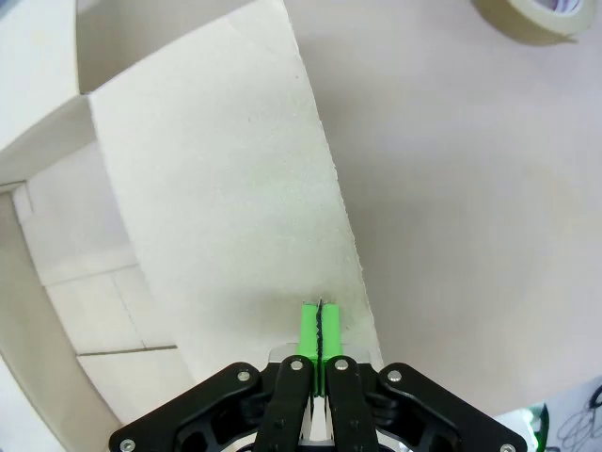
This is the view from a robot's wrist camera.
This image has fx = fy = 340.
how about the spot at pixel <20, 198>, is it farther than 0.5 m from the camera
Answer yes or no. No.
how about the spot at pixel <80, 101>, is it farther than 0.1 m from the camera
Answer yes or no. Yes.
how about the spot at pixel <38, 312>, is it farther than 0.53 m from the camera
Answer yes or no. No.
